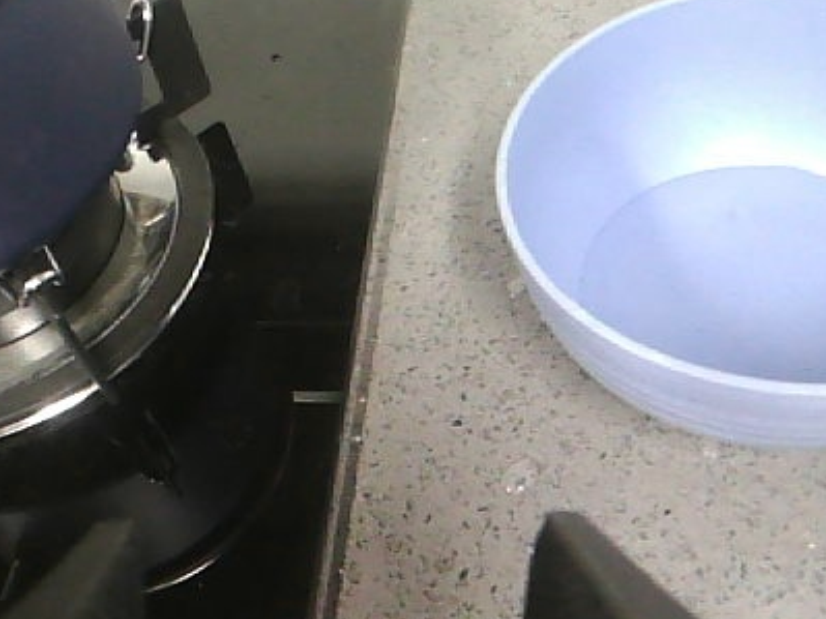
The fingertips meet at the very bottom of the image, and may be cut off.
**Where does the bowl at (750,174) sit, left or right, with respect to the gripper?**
Right.

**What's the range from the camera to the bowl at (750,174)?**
34.3 centimeters.

